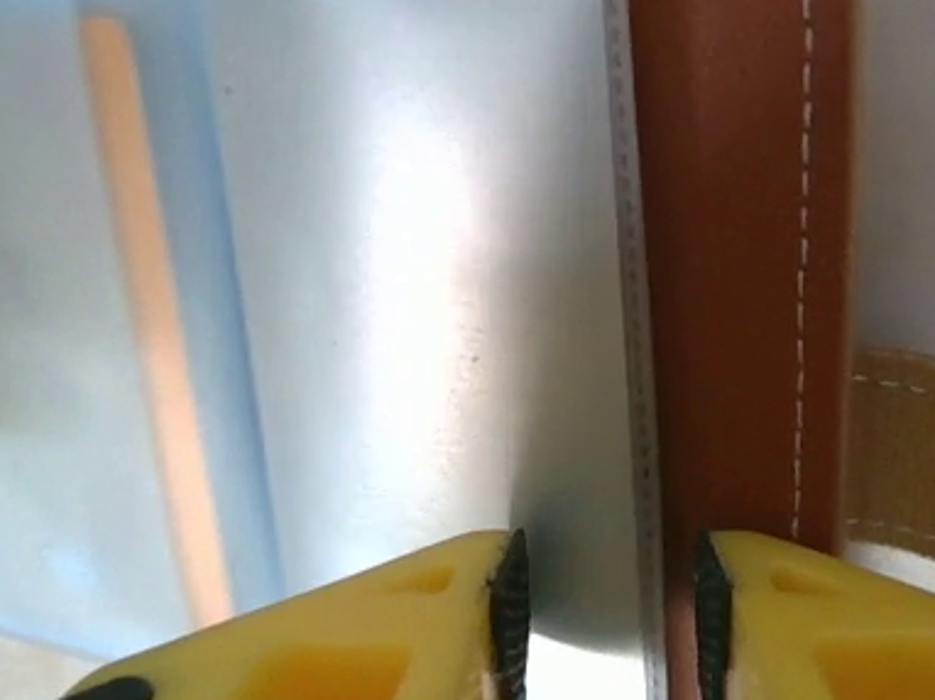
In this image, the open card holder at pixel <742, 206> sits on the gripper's right.
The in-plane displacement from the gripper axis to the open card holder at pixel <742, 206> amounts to 0.011 meters to the right and 0.036 meters up.
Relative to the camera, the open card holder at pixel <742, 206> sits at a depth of 0.085 meters.
